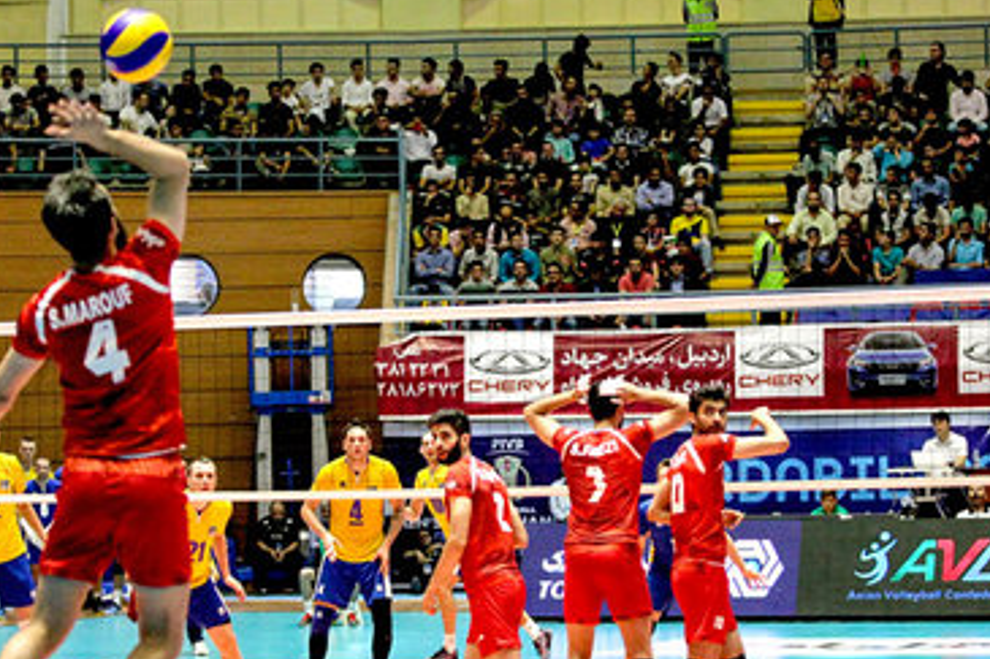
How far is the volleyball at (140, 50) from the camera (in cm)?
668.0
